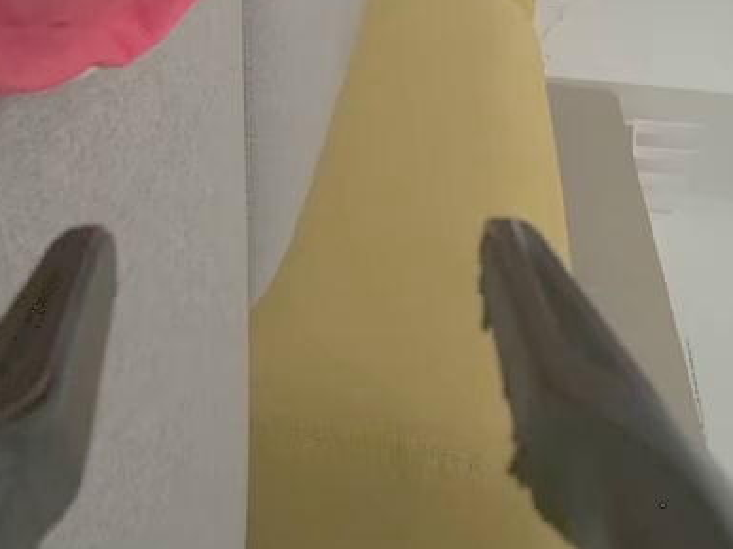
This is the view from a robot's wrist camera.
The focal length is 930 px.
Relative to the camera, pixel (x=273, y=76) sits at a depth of 27.1 inches.
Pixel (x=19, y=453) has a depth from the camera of 3.0 inches.
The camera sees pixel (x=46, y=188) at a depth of 8.4 inches.
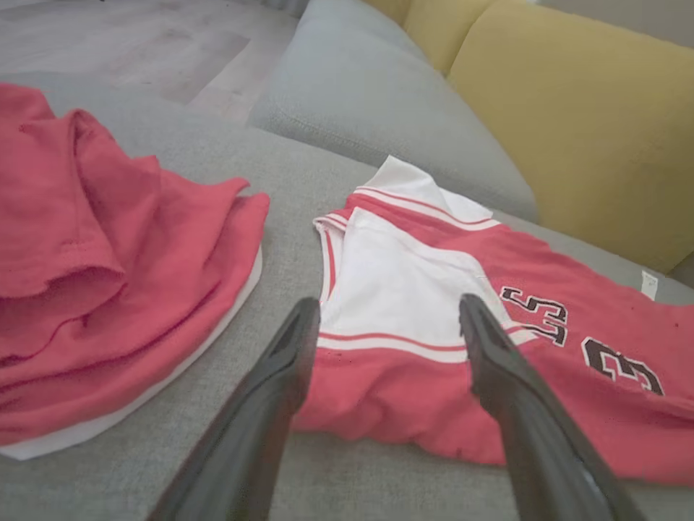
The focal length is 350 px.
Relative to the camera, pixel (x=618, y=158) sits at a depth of 22.5 inches.
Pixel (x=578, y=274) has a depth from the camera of 13.3 inches.
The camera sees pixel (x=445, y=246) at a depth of 11.6 inches.
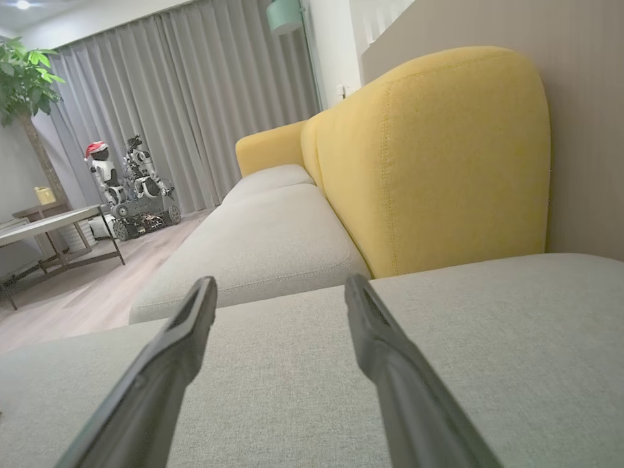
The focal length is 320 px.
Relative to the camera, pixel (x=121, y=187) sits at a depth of 133.2 inches.
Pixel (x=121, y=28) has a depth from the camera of 128.1 inches.
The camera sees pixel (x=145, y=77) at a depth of 133.4 inches.
